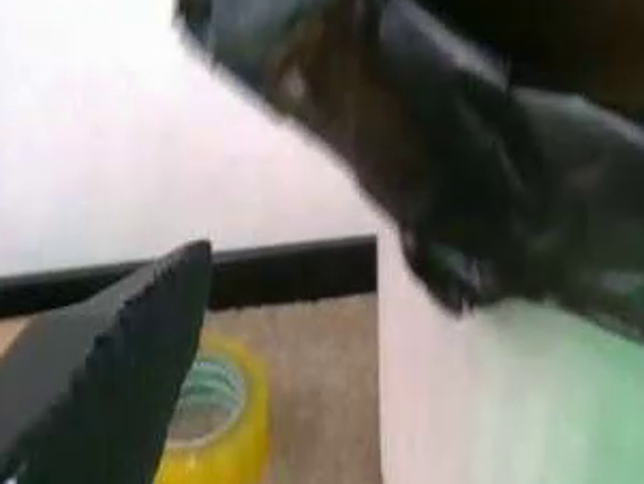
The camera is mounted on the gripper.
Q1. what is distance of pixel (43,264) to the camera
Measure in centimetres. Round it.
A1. 64

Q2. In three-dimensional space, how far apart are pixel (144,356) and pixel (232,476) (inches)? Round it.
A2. 15

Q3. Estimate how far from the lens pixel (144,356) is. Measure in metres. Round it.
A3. 0.11

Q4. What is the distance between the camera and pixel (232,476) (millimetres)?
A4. 478

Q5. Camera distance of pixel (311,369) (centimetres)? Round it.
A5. 58

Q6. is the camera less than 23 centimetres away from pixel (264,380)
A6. no

